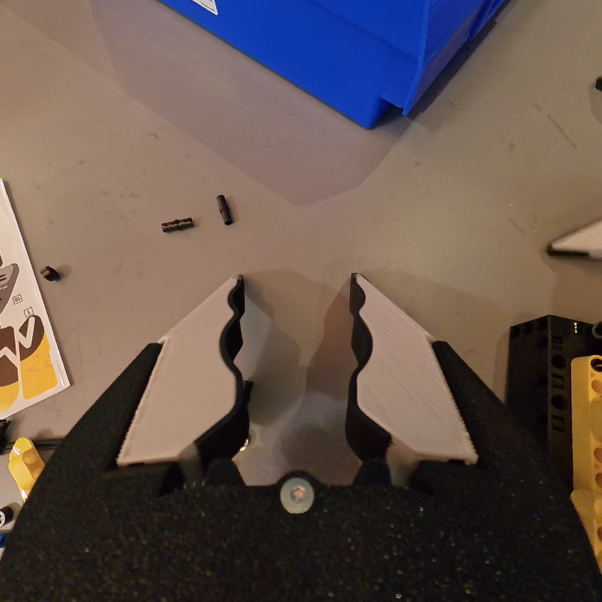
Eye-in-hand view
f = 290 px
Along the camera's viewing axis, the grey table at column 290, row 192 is 6.6 in out.
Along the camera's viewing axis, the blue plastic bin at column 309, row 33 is 5.8 in out.
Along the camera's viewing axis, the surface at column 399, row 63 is 5.1 in out.
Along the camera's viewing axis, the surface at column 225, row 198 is 6.4 in out.
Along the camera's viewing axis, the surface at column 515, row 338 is 5.7 in out.
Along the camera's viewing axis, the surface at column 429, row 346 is 3.6 in out.
